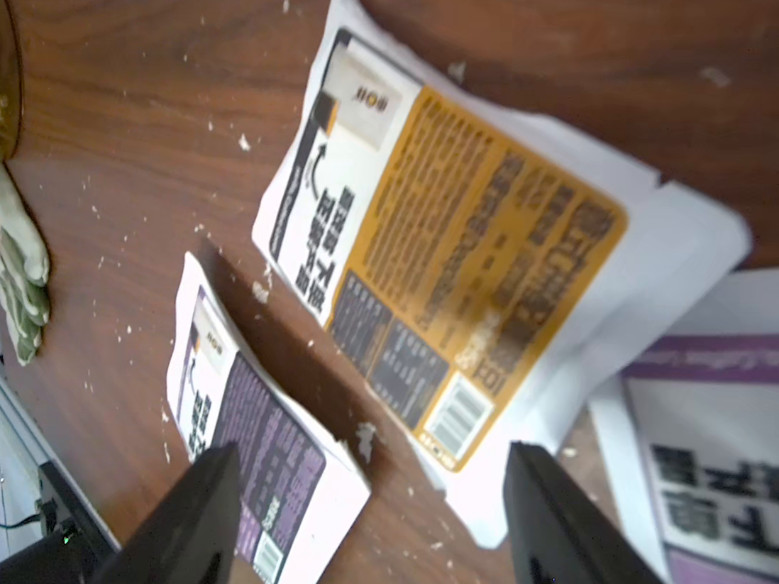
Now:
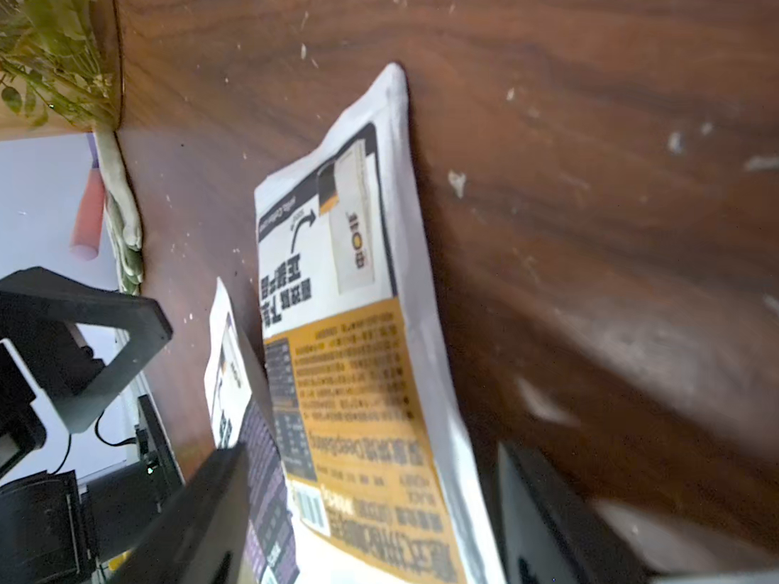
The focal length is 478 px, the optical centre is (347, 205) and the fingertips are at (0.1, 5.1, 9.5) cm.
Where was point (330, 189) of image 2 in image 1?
[328, 105]
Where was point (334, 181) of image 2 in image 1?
[329, 96]
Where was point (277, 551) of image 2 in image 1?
[275, 506]
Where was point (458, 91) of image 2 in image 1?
out of view
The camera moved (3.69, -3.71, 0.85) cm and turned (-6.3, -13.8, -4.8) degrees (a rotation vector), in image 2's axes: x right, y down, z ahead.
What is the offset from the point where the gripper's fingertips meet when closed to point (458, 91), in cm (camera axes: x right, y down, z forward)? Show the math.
Same point in image 1: out of view, so can't triangulate
Depth ≈ 9.8 cm
Right of the camera = (x − centre x) × depth ÷ focal length = (458 − 347) × 9.8 ÷ 478 = 2.3 cm
Down from the camera = (y − centre y) × depth ÷ focal length = (91 − 205) × 9.8 ÷ 478 = -2.3 cm
From the fingertips = (right, down, depth) − fingertips = (2.3, -2.3, 9.8) − (0.1, 5.1, 9.5) = (2.2, -7.4, 0.3) cm
If I closed now, would that point be between the fingertips? no
